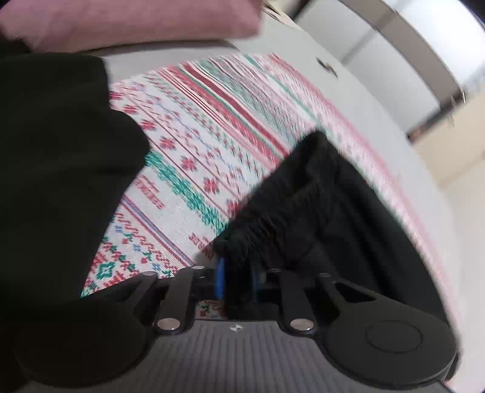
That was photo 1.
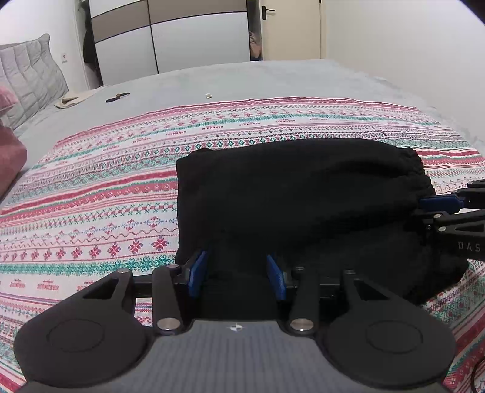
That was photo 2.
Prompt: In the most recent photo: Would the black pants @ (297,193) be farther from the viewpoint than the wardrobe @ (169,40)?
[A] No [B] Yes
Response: A

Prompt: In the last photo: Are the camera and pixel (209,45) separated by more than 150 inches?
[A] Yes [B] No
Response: B

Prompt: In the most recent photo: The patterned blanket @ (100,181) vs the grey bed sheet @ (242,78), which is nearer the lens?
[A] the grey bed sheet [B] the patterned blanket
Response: B

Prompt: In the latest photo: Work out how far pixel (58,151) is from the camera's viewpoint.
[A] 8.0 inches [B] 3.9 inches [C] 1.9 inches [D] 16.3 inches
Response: D

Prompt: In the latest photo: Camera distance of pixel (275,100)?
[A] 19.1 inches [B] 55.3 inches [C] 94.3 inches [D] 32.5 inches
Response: A

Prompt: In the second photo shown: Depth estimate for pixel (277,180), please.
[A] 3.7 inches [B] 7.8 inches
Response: B

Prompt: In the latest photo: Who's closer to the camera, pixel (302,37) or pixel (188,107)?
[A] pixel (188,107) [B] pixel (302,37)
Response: A

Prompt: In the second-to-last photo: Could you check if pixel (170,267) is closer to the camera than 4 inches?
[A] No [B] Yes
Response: A

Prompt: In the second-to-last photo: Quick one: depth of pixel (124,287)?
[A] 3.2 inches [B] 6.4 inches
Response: A

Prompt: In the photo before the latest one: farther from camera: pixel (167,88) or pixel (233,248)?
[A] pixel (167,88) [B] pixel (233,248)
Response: A

